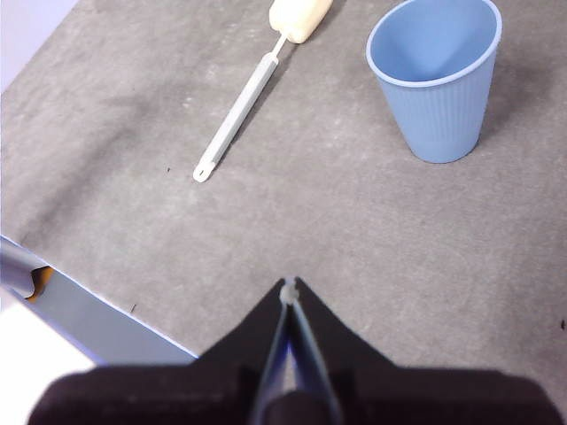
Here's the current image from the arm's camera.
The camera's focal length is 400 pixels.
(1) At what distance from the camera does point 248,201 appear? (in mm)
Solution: 395 mm
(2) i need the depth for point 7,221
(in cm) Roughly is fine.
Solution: 54 cm
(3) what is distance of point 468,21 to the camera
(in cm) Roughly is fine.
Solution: 27 cm
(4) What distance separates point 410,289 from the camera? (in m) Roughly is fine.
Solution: 0.30 m
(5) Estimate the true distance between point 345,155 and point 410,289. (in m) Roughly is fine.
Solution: 0.14 m
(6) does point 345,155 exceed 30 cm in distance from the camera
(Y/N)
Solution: Y
